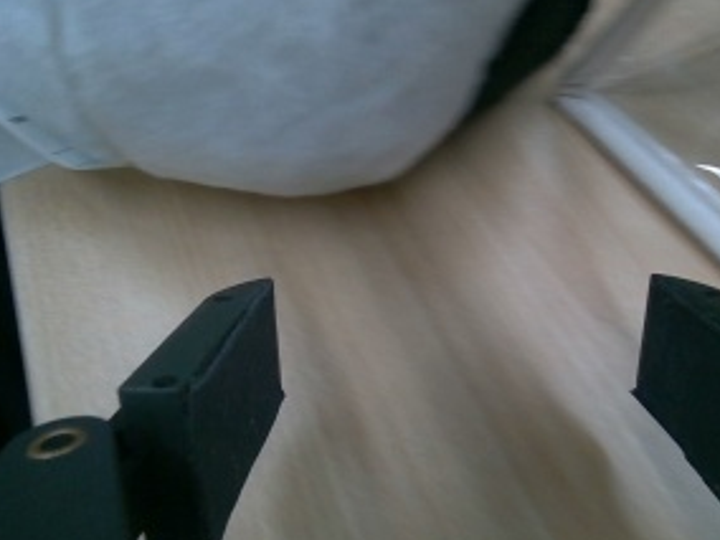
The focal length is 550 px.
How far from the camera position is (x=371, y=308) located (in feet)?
0.460

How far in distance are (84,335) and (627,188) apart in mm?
153

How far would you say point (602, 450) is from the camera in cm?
11.5

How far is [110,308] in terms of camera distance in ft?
0.506

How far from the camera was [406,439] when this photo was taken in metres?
0.122

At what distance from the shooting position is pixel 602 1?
19.0cm

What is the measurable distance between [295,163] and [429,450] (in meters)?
0.080

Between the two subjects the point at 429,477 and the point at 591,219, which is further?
the point at 591,219

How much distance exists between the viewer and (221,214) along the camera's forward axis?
0.547 ft

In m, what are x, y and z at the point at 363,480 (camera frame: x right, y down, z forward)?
(0.001, 0.045, 0.118)

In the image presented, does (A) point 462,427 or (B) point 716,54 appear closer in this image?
(A) point 462,427

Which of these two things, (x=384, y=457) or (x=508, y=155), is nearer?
(x=384, y=457)

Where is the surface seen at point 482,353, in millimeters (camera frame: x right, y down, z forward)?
(29, 20, 129)

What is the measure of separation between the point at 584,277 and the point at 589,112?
0.056 m

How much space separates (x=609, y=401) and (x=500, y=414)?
0.025 meters

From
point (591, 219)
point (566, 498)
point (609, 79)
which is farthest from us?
point (609, 79)

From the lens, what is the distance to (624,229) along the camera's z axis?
144mm

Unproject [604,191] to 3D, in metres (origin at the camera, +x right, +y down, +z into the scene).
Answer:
(0.070, -0.022, 0.151)

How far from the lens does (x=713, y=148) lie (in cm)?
15.0

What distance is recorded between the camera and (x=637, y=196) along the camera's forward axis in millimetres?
150

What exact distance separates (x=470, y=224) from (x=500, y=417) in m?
0.054

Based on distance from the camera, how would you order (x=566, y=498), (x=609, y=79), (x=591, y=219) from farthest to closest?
(x=609, y=79) → (x=591, y=219) → (x=566, y=498)

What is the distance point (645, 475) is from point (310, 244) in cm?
9.9
